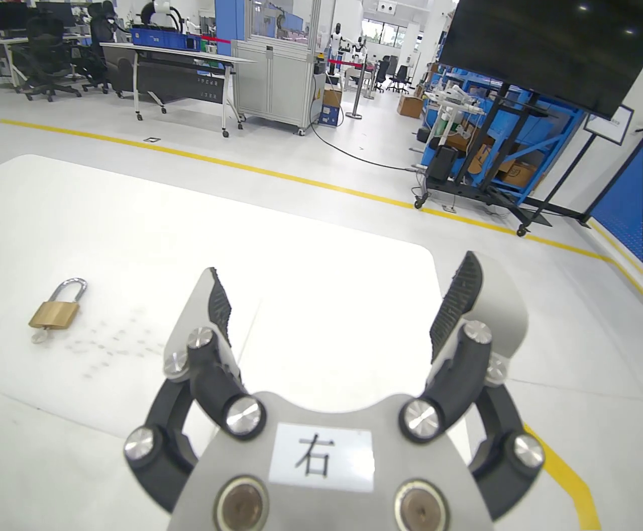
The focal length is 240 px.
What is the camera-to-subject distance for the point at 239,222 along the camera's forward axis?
46.0cm

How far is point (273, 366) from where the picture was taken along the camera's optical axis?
28.4cm

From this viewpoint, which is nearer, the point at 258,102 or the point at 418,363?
the point at 418,363

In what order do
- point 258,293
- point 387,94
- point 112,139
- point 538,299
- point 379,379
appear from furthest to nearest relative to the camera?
1. point 387,94
2. point 112,139
3. point 538,299
4. point 258,293
5. point 379,379

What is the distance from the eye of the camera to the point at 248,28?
277.7cm

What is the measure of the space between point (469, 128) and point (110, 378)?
12.238 feet

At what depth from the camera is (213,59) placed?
2.481 metres

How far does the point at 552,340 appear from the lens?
136.1cm

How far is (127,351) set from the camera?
0.858 feet

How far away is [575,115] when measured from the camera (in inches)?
83.60

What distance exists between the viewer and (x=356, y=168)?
2826 mm

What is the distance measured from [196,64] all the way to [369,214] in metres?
2.729

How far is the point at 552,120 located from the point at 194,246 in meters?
3.459

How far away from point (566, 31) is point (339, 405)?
8.642 ft

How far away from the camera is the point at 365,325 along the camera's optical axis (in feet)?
1.149

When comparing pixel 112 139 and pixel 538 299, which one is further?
pixel 112 139

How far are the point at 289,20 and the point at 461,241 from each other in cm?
332.4

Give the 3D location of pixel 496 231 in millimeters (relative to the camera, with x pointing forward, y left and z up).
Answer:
(2220, -1582, 206)

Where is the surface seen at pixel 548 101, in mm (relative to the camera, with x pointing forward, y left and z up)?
(2083, -2055, 1413)

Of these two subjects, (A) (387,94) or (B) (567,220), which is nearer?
(B) (567,220)

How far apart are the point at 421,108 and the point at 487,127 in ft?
17.258

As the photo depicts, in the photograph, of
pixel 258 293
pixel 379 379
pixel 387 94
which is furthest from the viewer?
pixel 387 94

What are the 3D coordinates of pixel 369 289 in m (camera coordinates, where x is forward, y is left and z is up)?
(0.400, -0.072, -0.060)
